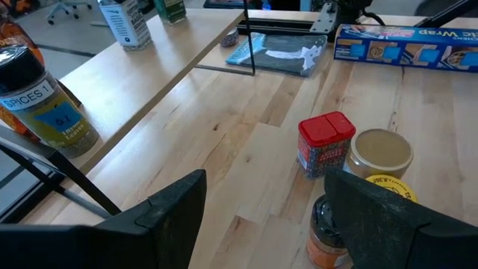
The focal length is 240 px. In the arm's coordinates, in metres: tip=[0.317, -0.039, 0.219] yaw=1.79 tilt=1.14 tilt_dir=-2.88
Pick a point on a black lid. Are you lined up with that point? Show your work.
Black lid: at (22, 69)
Where the gripper would land if it went straight down: below the image
Error right in the image ≈ -0.183 m
Error up in the image ≈ 0.109 m
Image right, in the arm's axes = (cos(yaw), sin(yaw)) = (cos(1.79), sin(1.79)) = (-0.217, 0.976)
Image up, in the arm's axes = (-sin(yaw), cos(yaw)) = (-0.976, -0.217)
Move = error right × image right + error up × image up = -0.183 × (-0.217, 0.976) + 0.109 × (-0.976, -0.217) = (-0.067, -0.202) m
Target = tip + move = (0.317, -0.039) + (-0.067, -0.202) = (0.250, -0.241) m
Distance to move = √((-0.067)² + (-0.202)²) = 0.213 m
Lined up (within 0.02 m)? 0.213 ≥ 0.02, so no
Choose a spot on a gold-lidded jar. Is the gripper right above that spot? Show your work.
Gold-lidded jar: at (381, 152)
Where the gripper would land if it went straight down: below the image
Error right in the image ≈ 0.123 m
Error up in the image ≈ 0.101 m
Image right, in the arm's axes = (cos(yaw), sin(yaw)) = (cos(1.79), sin(1.79)) = (-0.217, 0.976)
Image up, in the arm's axes = (-sin(yaw), cos(yaw)) = (-0.976, -0.217)
Move = error right × image right + error up × image up = 0.123 × (-0.217, 0.976) + 0.101 × (-0.976, -0.217) = (-0.125, 0.098) m
Target = tip + move = (0.317, -0.039) + (-0.125, 0.098) = (0.192, 0.059) m
Distance to move = √((-0.125)² + 0.098²) = 0.159 m
Lined up (within 0.02 m)? 0.159 ≥ 0.02, so no
